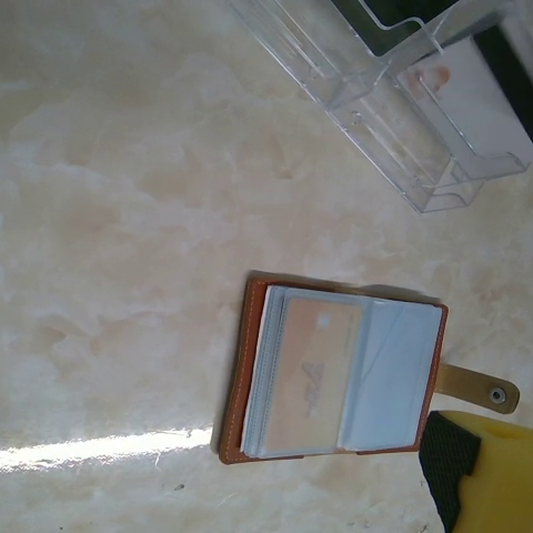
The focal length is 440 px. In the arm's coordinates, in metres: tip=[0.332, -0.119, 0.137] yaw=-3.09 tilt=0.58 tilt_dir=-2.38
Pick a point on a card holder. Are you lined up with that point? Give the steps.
Card holder: pixel (340, 371)
Spot straight below the gripper: (91, 320)
Gap right in the picture ~ 0.142 m
Gap up in the picture ~ -0.040 m
Picture right, in the arm's axes = (cos(yaw), sin(yaw)) = (cos(-3.09), sin(-3.09)) = (-0.999, -0.052)
Picture up, in the arm's axes = (-sin(yaw), cos(yaw)) = (0.052, -0.999)
Move = gap right * picture right + gap up * picture up = 0.142 * (-0.999, -0.052) + (-0.040) * (0.052, -0.999) = (-0.144, 0.033) m
Goal = tip + move = (0.332, -0.119) + (-0.144, 0.033) = (0.188, -0.086) m
Length of the move = sqrt((-0.144)**2 + 0.033**2) = 0.148 m
Lined up (within 0.02 m)? 0.148 >= 0.02, so no
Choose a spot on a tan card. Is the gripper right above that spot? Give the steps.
Tan card: pixel (314, 375)
Spot straight below the gripper: (91, 320)
Gap right in the picture ~ 0.124 m
Gap up in the picture ~ -0.040 m
Picture right, in the arm's axes = (cos(yaw), sin(yaw)) = (cos(-3.09), sin(-3.09)) = (-0.999, -0.052)
Picture up, in the arm's axes = (-sin(yaw), cos(yaw)) = (0.052, -0.999)
Move = gap right * picture right + gap up * picture up = 0.124 * (-0.999, -0.052) + (-0.040) * (0.052, -0.999) = (-0.126, 0.034) m
Goal = tip + move = (0.332, -0.119) + (-0.126, 0.034) = (0.206, -0.085) m
Length of the move = sqrt((-0.126)**2 + 0.034**2) = 0.131 m
Lined up (within 0.02 m)? 0.131 >= 0.02, so no
